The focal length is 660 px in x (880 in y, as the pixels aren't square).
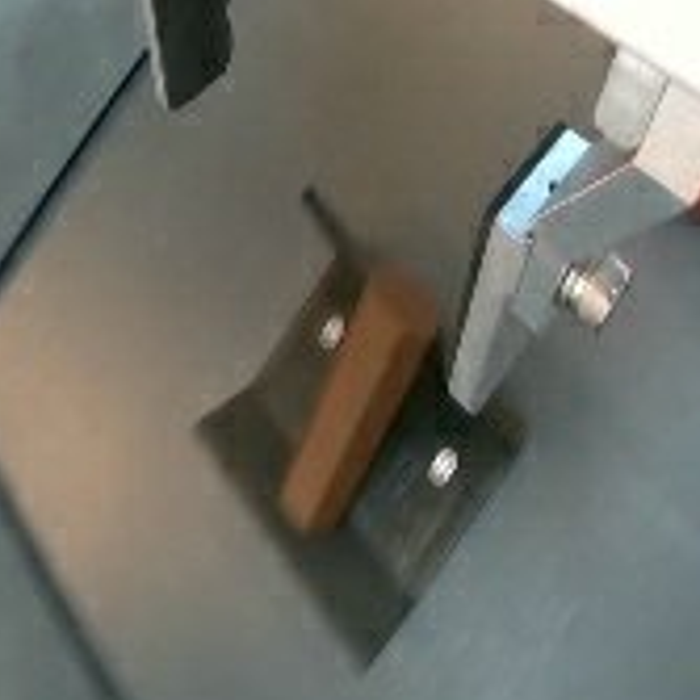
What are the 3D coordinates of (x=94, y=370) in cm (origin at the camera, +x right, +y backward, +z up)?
(-15.4, -38.2, -1.0)

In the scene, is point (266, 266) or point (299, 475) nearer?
point (299, 475)

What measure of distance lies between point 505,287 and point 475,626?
0.233 metres

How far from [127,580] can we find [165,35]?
0.274m

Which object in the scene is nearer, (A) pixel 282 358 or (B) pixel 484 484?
(B) pixel 484 484

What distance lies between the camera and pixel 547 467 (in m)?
0.321

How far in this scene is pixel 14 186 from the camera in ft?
1.287

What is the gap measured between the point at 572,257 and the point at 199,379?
289 millimetres

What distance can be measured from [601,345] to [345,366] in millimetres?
131

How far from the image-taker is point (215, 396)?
14.27 inches

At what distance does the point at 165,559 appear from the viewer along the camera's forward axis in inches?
14.06

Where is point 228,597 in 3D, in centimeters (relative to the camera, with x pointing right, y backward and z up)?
(-6.5, -34.7, -9.9)

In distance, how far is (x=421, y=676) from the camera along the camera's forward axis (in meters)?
0.321

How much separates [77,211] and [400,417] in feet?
0.745

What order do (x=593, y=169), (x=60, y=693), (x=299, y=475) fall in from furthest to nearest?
1. (x=60, y=693)
2. (x=299, y=475)
3. (x=593, y=169)

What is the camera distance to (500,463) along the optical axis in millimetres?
318

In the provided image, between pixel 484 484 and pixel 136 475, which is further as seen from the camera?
pixel 136 475

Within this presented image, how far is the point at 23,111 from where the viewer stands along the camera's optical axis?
1.254 ft

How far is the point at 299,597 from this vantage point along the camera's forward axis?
0.338 meters

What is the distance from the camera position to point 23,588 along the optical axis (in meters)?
0.357

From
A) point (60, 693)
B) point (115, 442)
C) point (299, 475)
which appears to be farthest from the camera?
point (115, 442)

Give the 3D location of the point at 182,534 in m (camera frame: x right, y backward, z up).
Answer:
(-0.093, -0.357, -0.077)

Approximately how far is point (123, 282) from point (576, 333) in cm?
25.4
